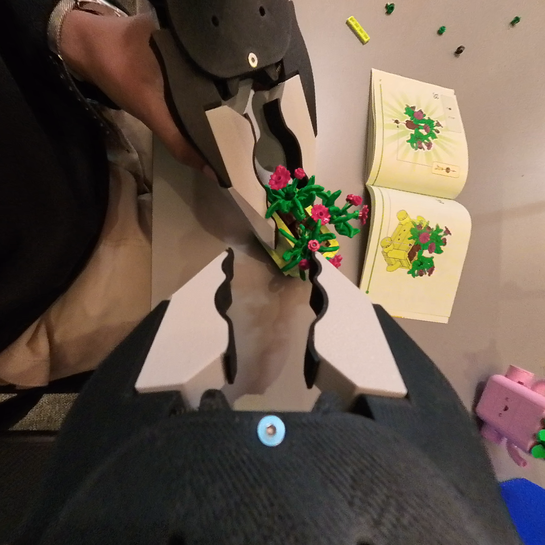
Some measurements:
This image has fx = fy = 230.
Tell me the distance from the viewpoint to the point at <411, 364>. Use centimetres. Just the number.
6.8
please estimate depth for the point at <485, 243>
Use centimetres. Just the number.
25.4
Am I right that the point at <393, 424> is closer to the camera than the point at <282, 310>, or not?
Yes
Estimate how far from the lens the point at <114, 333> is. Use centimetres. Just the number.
24.9
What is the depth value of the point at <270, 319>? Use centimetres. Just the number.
21.0
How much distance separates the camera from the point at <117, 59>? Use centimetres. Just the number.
14.2
